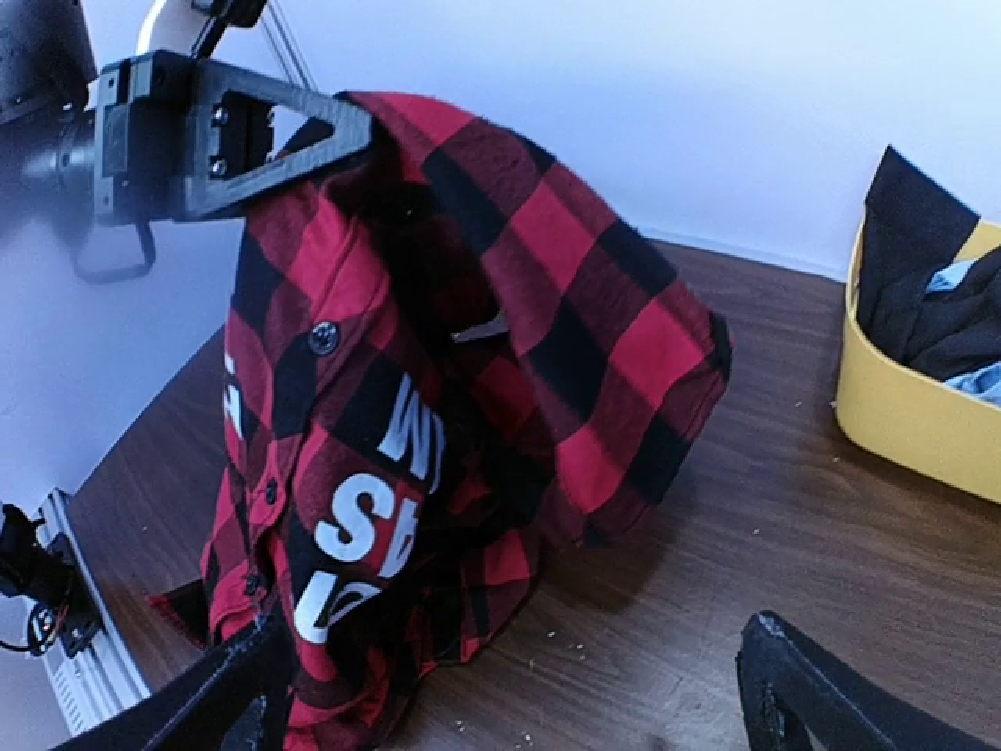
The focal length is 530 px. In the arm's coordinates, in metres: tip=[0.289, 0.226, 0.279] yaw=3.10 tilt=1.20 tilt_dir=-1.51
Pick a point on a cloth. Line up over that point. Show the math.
Cloth: pixel (412, 462)
Going straight down, the gripper lands at: (617, 740)
Offset right in the picture ≈ -0.059 m
Offset up in the picture ≈ 0.099 m
Picture right, in the arm's axes = (cos(yaw), sin(yaw)) = (cos(3.10), sin(3.10)) = (-0.999, 0.042)
Picture up, in the arm's axes = (-sin(yaw), cos(yaw)) = (-0.042, -0.999)
Move = offset right * picture right + offset up * picture up = -0.059 * (-0.999, 0.042) + 0.099 * (-0.042, -0.999) = (0.055, -0.101) m
Goal = tip + move = (0.289, 0.226) + (0.055, -0.101) = (0.344, 0.125) m
Distance to move = sqrt(0.055^2 + (-0.101)^2) = 0.115 m
Already lined up (within 0.02 m)? 0.115 >= 0.02, so no
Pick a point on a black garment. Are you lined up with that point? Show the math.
Black garment: pixel (943, 335)
Going straight down, the gripper lands at: (617, 740)
Offset right in the picture ≈ 0.295 m
Offset up in the picture ≈ 0.208 m
Picture right, in the arm's axes = (cos(yaw), sin(yaw)) = (cos(3.10), sin(3.10)) = (-0.999, 0.042)
Picture up, in the arm's axes = (-sin(yaw), cos(yaw)) = (-0.042, -0.999)
Move = offset right * picture right + offset up * picture up = 0.295 * (-0.999, 0.042) + 0.208 * (-0.042, -0.999) = (-0.303, -0.195) m
Goal = tip + move = (0.289, 0.226) + (-0.303, -0.195) = (-0.014, 0.031) m
Distance to move = sqrt((-0.303)^2 + (-0.195)^2) = 0.360 m
Lined up (within 0.02 m)? 0.360 >= 0.02, so no
